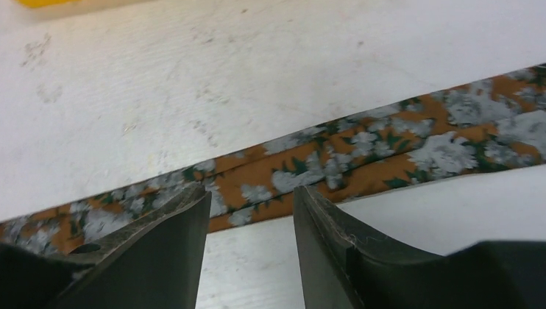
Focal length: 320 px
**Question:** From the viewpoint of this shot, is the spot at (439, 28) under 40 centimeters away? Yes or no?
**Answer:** yes

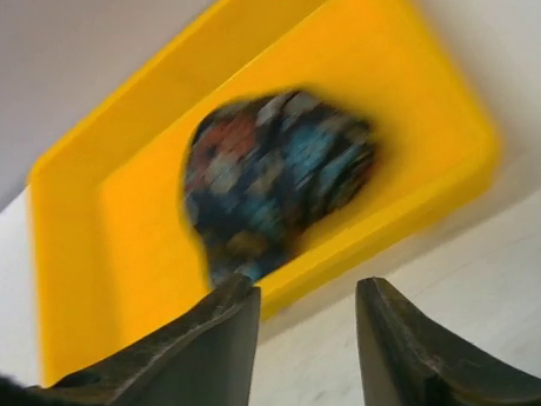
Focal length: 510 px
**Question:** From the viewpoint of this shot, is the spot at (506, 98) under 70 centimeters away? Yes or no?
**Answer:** yes

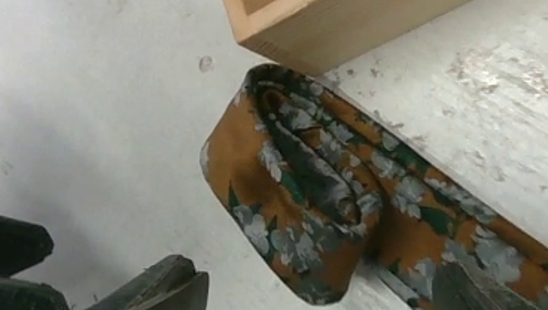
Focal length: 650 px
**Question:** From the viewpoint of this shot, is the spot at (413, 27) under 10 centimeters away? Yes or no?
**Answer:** no

